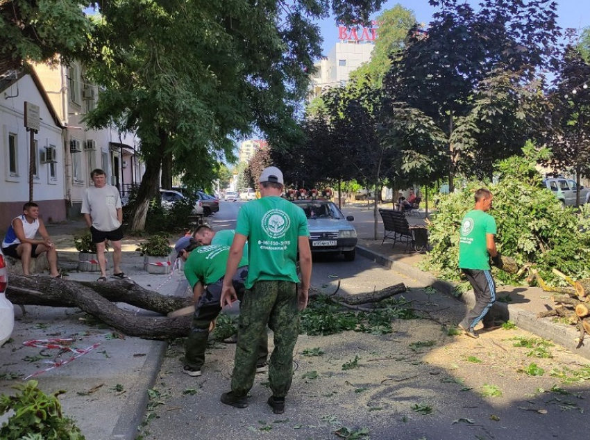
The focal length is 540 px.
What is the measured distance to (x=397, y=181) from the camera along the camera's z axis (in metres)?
16.0

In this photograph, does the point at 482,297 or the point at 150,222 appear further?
the point at 150,222

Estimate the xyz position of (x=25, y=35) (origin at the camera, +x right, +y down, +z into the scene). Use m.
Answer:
(-4.12, -2.82, 8.28)

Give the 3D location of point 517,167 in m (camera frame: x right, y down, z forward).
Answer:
(3.85, -0.91, 9.39)

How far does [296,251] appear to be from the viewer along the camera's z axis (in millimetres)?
4148

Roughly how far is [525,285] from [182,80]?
7839mm

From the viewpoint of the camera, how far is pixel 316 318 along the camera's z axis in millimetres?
6730

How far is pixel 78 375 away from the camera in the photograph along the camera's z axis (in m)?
4.63

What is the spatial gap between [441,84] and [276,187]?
9.50 metres

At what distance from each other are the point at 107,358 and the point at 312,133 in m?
18.4

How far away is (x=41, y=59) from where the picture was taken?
837 cm

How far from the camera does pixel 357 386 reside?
4.66 m

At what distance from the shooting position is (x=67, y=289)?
598 centimetres

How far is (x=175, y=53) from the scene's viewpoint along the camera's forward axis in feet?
38.5

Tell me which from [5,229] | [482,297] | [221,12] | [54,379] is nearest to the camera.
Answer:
[54,379]

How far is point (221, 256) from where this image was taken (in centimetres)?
488

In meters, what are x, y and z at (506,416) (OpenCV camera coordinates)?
(1.54, 1.43, 3.95)

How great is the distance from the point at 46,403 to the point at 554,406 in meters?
3.56

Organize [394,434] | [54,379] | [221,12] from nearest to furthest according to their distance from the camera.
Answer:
[394,434] < [54,379] < [221,12]

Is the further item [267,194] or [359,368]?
[359,368]

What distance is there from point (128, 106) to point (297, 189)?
14807 millimetres

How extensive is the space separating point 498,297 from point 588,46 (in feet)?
86.5

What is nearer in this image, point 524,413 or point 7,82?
point 524,413
